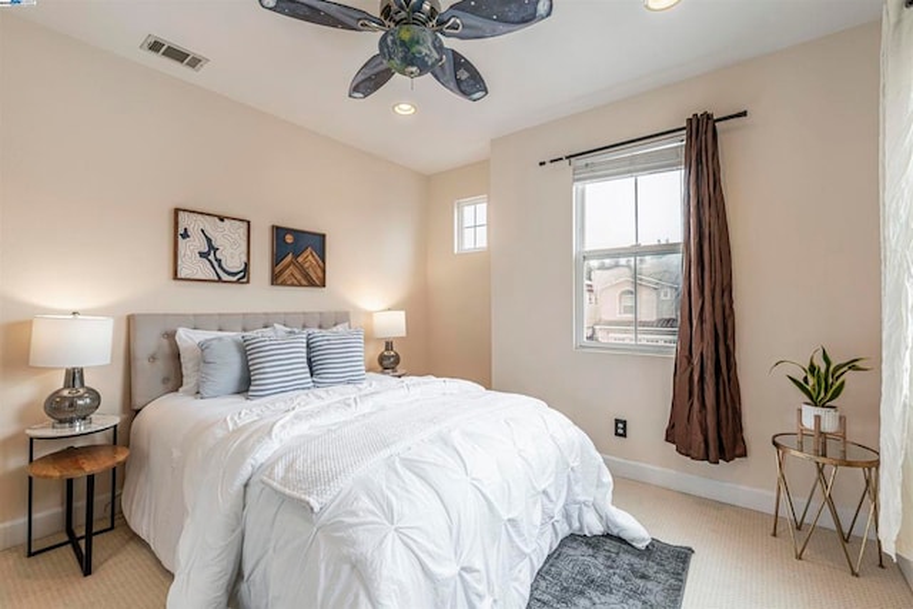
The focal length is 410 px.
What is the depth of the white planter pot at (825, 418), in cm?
199.8
